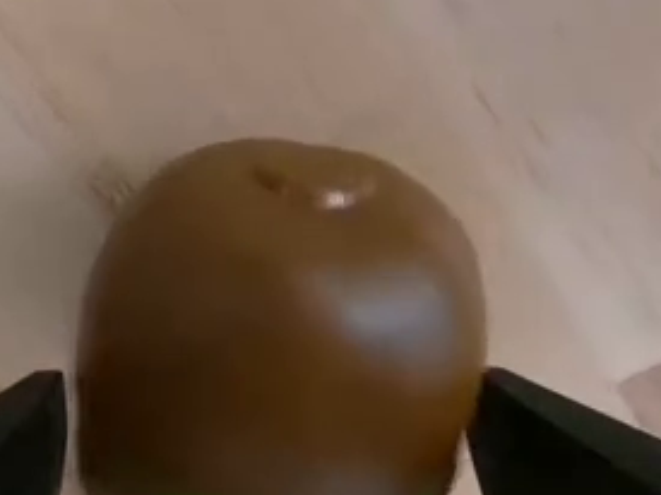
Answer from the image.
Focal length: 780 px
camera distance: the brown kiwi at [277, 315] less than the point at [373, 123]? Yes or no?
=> Yes.
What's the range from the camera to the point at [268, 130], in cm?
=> 11.0 cm.
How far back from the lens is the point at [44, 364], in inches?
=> 4.9 in.
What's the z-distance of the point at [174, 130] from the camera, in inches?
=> 4.3 in.
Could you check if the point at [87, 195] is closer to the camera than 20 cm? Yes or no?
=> Yes.
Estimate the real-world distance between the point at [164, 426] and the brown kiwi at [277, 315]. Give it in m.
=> 0.019 m.
